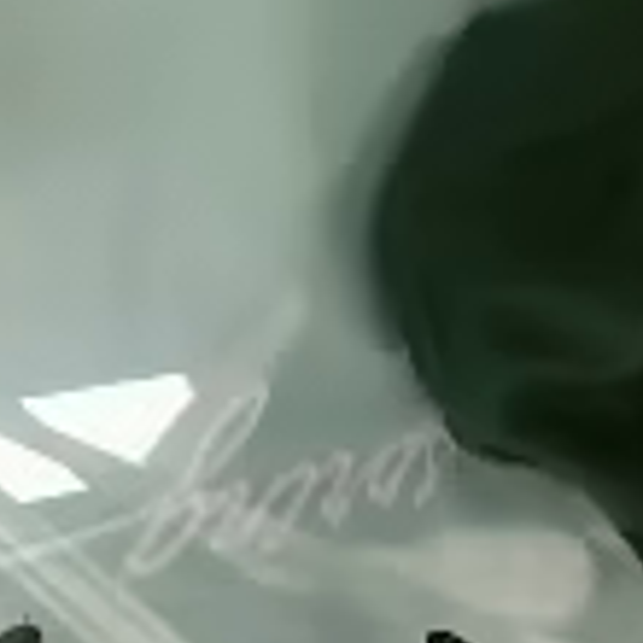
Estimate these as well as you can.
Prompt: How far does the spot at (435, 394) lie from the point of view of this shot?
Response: 30.6cm.

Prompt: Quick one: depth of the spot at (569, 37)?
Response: 27.7cm.

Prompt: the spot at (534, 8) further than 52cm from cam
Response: No.

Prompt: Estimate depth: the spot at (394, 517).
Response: 31.9cm.

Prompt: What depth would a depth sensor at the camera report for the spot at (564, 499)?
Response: 37.0cm.

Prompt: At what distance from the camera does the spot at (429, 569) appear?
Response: 33.8cm.

